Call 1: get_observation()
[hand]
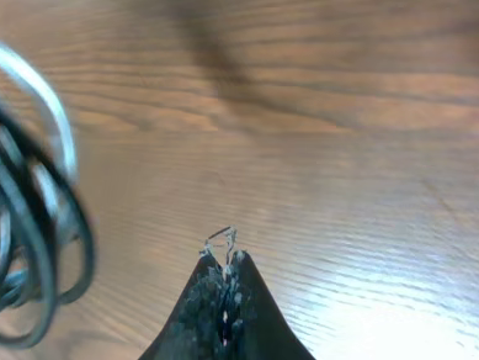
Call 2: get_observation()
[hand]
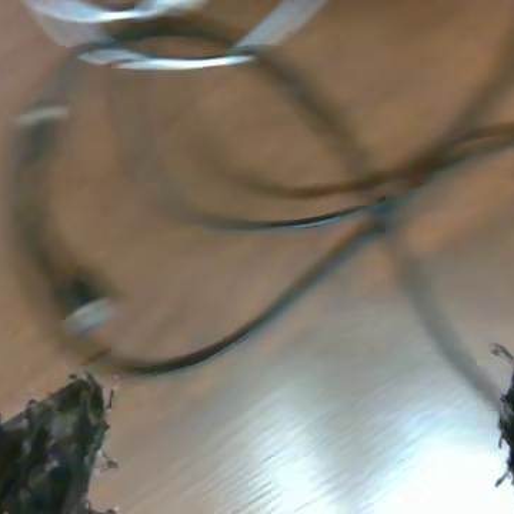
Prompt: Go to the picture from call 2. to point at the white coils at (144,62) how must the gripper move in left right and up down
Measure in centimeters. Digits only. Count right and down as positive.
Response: (-7.4, -6.3)

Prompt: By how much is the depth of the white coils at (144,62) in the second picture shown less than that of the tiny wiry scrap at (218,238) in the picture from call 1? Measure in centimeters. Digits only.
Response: 5.6

